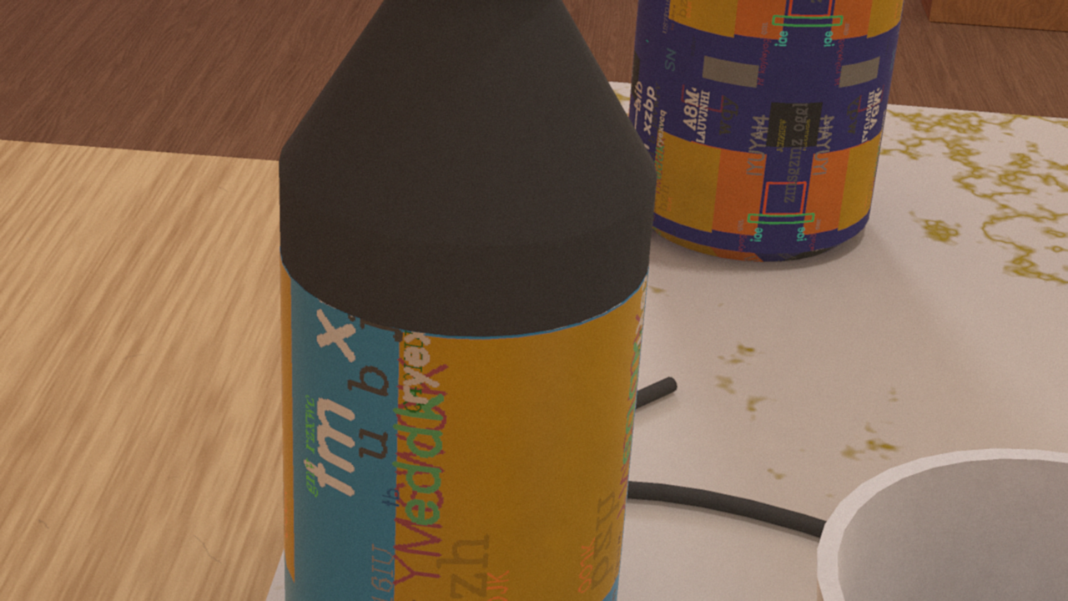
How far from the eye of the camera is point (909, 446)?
18.42 inches

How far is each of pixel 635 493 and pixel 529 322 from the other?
0.15 meters

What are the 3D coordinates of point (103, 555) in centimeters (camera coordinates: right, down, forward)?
(-10.1, 6.0, 40.9)

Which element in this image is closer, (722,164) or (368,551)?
(368,551)

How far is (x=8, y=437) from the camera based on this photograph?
450 mm

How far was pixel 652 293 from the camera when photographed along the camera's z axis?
0.54m

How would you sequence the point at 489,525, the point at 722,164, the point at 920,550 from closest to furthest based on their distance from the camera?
the point at 920,550, the point at 489,525, the point at 722,164

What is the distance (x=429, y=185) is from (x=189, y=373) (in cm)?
21.3

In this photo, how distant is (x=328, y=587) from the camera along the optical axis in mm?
332

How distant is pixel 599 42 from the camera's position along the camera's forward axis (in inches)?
119.67

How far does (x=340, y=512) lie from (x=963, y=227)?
333 millimetres

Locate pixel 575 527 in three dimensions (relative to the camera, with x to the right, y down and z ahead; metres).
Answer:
(0.008, 0.042, 0.326)

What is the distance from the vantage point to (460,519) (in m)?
0.31

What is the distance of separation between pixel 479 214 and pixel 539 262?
13mm

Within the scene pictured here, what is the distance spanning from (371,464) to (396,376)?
0.02 m

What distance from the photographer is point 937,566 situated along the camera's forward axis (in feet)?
0.94

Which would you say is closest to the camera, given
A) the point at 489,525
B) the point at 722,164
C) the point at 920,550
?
the point at 920,550

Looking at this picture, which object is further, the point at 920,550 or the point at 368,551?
the point at 368,551

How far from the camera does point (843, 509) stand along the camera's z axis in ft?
0.87

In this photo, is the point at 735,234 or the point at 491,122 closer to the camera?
the point at 491,122

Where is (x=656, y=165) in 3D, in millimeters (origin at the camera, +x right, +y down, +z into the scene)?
(39, -43, 557)

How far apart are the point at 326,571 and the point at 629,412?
0.07 meters

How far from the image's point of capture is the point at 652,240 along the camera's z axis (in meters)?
0.57
